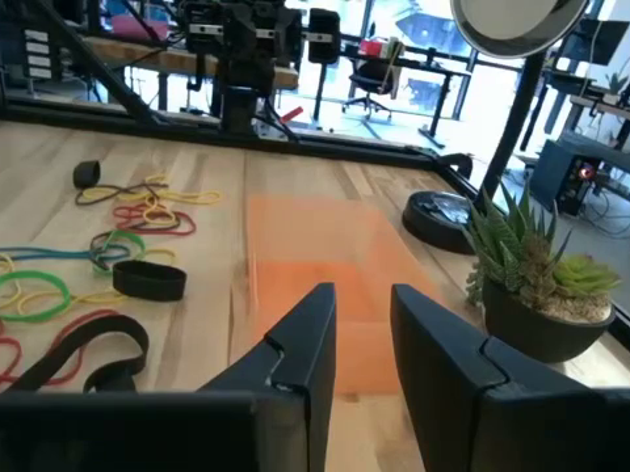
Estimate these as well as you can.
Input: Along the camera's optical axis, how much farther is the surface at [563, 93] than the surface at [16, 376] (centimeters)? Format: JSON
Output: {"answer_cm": 323.7}
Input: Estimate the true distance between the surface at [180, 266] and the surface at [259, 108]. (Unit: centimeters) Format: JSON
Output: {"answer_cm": 41.3}
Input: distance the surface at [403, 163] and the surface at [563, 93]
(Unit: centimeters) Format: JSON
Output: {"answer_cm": 350.9}
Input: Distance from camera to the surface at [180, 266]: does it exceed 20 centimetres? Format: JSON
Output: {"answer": true}
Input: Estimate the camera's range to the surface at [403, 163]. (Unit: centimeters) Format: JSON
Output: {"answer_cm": 77.8}
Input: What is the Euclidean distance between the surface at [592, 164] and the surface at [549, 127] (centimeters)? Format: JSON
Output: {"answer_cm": 80.5}
